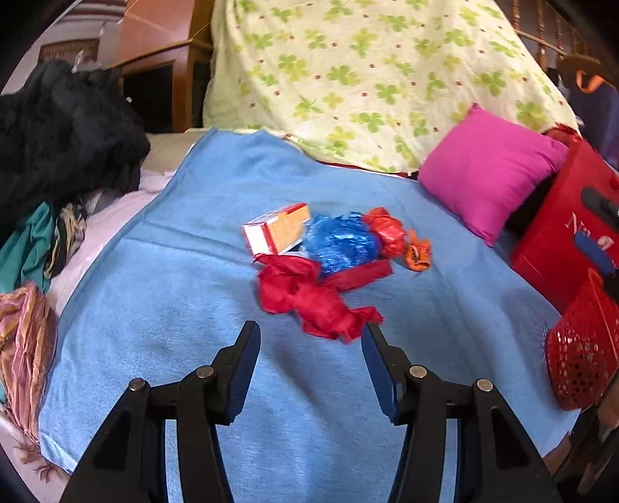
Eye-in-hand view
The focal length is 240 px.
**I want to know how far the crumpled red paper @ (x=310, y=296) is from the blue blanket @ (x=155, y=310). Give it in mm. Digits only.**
169

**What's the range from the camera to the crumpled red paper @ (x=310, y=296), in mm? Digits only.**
220

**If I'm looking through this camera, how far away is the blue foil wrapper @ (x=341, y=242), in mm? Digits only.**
266

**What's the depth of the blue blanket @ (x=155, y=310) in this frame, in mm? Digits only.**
216

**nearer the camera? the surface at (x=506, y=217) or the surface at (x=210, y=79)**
surface at (x=506, y=217)

